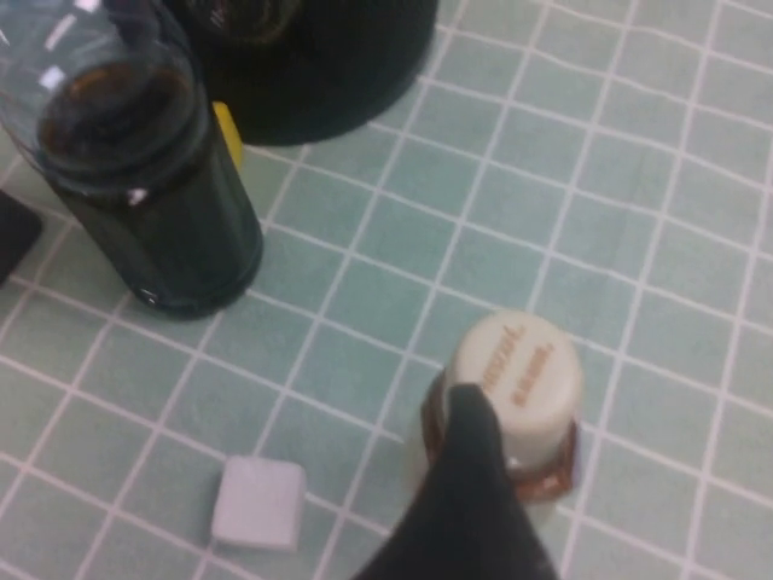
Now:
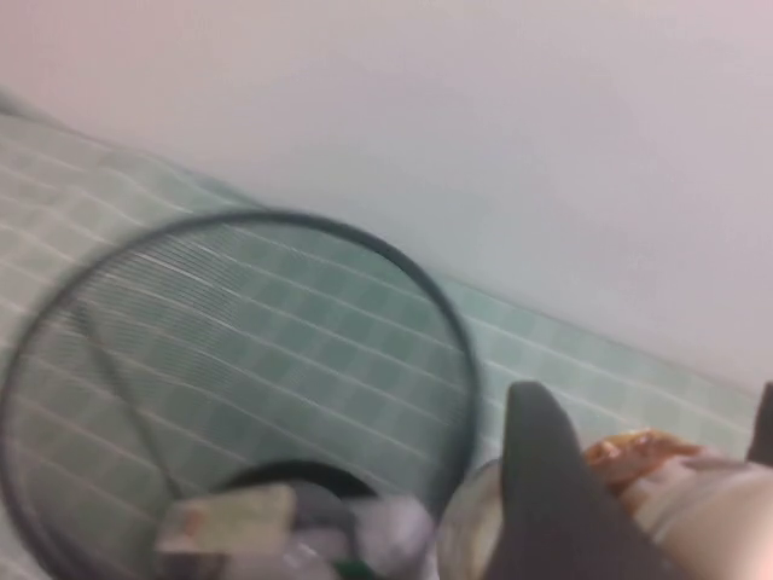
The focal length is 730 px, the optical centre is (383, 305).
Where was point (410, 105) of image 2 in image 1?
out of view
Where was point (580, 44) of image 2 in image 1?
out of view
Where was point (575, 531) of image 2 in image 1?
on the gripper
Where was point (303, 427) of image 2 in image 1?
out of view
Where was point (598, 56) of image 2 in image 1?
out of view
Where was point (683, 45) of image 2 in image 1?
out of view
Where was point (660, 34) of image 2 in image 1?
out of view
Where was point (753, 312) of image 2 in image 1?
out of view
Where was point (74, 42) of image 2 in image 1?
out of view
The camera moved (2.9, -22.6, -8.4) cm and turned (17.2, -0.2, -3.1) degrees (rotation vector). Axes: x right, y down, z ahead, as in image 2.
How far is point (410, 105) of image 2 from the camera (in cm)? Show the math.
Same point in image 1: out of view, so can't triangulate
Depth by eye ≈ 61.6 cm
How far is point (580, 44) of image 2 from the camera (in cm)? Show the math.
Same point in image 1: out of view, so can't triangulate
Depth by eye ≈ 50.1 cm
